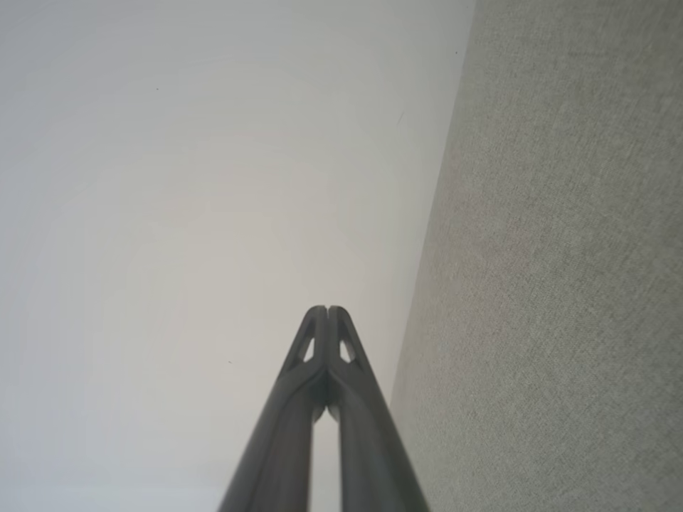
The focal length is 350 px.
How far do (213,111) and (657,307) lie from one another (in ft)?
1.829

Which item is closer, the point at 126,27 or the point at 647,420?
the point at 647,420

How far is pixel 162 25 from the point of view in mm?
488

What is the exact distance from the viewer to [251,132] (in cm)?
54.9

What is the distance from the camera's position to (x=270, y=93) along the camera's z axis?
0.530 m

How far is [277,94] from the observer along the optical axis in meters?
0.532

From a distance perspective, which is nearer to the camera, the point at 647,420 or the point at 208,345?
the point at 647,420

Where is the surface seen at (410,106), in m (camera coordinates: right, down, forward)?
(0.102, -0.222, 0.546)

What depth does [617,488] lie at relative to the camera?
137mm

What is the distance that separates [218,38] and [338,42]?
166mm

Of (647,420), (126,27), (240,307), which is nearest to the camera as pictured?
(647,420)

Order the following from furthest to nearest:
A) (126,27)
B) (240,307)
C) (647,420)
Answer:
(240,307) → (126,27) → (647,420)

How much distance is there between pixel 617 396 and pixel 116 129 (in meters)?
0.644

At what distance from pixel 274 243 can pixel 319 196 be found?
0.114 m

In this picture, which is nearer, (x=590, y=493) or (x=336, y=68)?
(x=590, y=493)

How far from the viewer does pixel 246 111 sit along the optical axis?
21.16 inches

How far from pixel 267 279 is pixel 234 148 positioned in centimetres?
22.8

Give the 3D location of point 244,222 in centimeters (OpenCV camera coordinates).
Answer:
(-16.3, -5.8, 60.1)

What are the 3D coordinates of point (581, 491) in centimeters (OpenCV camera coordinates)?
(10.9, 10.6, 15.3)

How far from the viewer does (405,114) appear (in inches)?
21.69

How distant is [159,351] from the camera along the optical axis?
68.5 cm

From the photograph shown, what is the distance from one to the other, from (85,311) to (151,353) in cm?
14.4

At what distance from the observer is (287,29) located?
50.0cm
